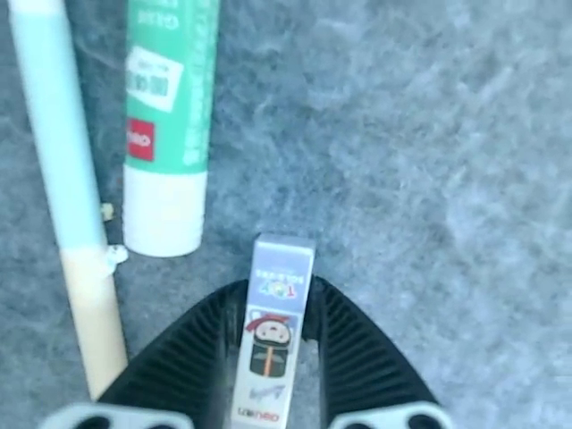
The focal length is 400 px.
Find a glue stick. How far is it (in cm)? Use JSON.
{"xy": [170, 115], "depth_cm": 8.9}
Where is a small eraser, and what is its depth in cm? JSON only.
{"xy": [265, 366], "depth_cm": 11.1}
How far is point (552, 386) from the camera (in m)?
0.131
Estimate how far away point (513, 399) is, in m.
0.133
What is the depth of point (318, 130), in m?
0.106
